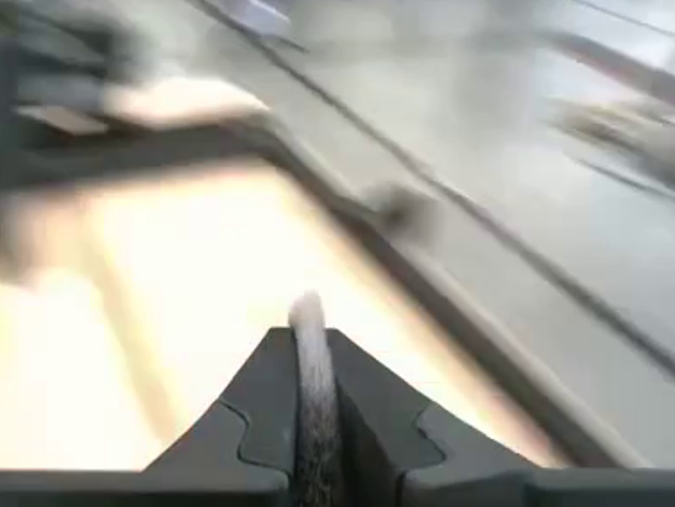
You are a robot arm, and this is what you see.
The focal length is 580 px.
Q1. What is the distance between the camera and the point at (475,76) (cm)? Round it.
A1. 343

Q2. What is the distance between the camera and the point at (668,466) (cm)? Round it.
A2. 152

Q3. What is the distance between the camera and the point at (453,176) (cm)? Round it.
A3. 245

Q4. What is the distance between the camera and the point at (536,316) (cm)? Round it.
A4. 186

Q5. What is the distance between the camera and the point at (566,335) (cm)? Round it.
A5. 182

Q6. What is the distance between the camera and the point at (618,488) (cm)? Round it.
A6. 4

